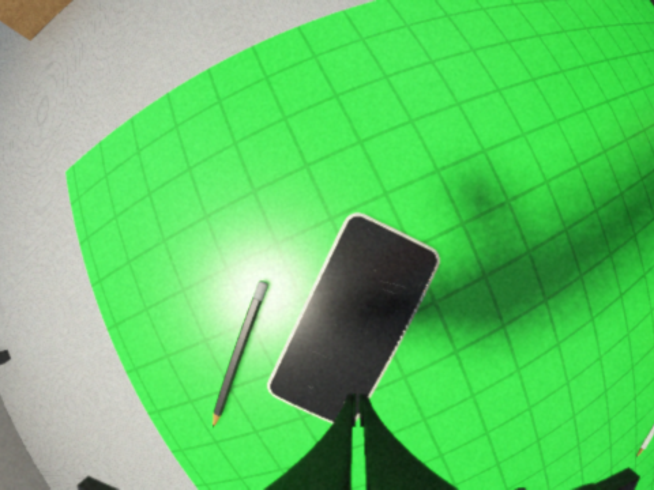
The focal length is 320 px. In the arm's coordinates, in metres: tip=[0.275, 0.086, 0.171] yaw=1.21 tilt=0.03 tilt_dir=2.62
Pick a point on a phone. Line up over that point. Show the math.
Phone: pixel (353, 317)
Going straight down, the gripper lands at: (356, 340)
Gap right in the image ≈ -0.002 m
Gap up in the image ≈ 0.015 m
Image right, in the arm's axes = (cos(yaw), sin(yaw)) = (cos(1.21), sin(1.21)) = (0.353, 0.936)
Image up, in the arm's axes = (-sin(yaw), cos(yaw)) = (-0.936, 0.353)
Move = gap right × image right + gap up × image up = -0.002 × (0.353, 0.936) + 0.015 × (-0.936, 0.353) = (-0.015, 0.003) m
New position = tip + move = (0.275, 0.086) + (-0.015, 0.003) = (0.260, 0.089) m
Distance to move = √((-0.015)² + 0.003²) = 0.015 m
Already lined up (within 0.02 m)? 0.015 < 0.02, so yes
